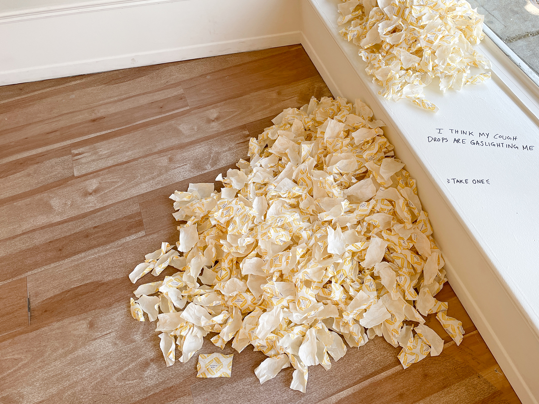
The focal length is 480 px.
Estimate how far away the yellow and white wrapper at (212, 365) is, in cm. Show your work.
Edge pixels: (197, 365), (231, 365)
True span ≈ 8.8 cm
Span in pixels = 231 - 197 = 34 px
Distance from the camera = focal length × true span / span in pixels = 480 × 8.8 / 34 = 124.2 cm
